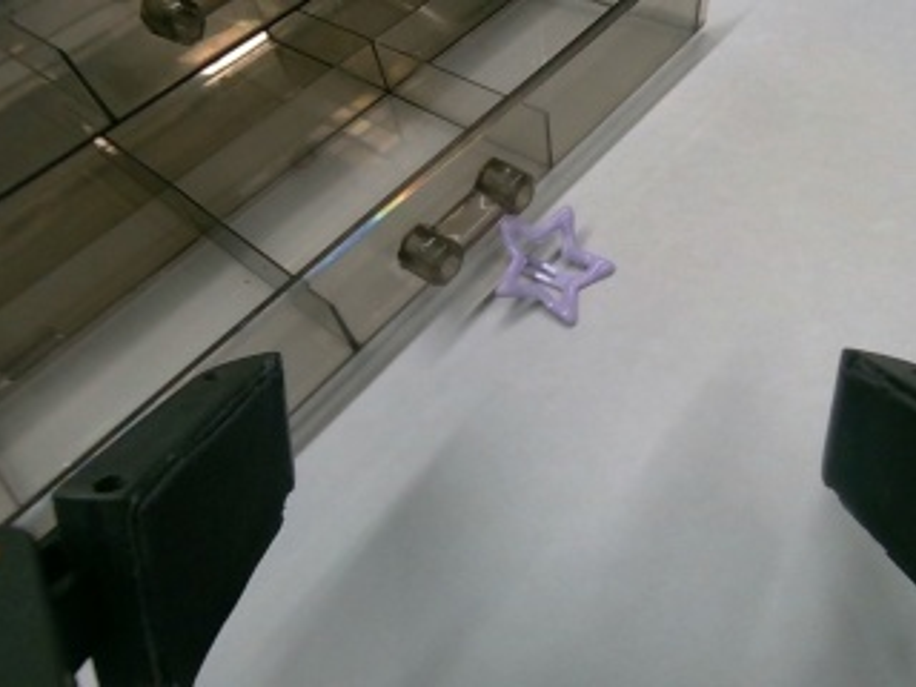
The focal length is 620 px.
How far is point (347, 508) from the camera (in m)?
0.12
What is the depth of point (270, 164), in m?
0.18
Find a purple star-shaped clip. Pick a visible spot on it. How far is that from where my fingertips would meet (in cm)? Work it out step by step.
Where the fingertips would meet: at (546, 385), depth ≈ 11.4 cm
Purple star-shaped clip: at (539, 279), depth ≈ 15.0 cm
Forward = object depth − fingertip depth = 15.0 − 11.4 = 3.6 cm
Right of the fingertips ≈ 0.2 cm
Down from the fingertips ≈ -2.3 cm
Total distance = √(forward² + right² + down²) = √(3.6² + 0.2² + (-2.3)²) = 4.3 cm
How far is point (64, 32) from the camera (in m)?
0.13
